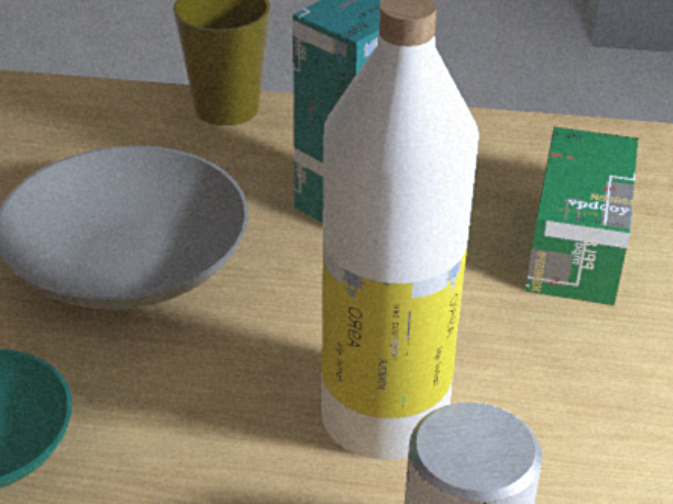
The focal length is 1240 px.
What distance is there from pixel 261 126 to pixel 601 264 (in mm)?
360

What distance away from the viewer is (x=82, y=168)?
1.018 metres

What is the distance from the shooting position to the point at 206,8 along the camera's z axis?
3.701ft

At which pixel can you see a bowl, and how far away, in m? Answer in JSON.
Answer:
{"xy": [122, 226], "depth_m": 1.008}

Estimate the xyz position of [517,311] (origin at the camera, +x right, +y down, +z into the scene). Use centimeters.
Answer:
(13.7, 4.5, 94.0)

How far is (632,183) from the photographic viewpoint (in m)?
0.948

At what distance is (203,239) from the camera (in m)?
0.987

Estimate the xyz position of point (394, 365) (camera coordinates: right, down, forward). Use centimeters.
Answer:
(3.6, 7.1, 76.7)

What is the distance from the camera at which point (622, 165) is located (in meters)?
0.966

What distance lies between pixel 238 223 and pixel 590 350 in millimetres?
285

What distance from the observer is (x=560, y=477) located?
0.813 m

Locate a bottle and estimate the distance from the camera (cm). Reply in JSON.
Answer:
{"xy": [394, 236], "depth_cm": 70.3}

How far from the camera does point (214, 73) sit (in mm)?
1090

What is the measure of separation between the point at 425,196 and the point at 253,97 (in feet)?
1.542

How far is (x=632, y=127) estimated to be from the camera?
113.9cm

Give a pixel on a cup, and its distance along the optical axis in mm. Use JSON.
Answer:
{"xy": [223, 53], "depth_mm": 1075}

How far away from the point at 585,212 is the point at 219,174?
0.962ft
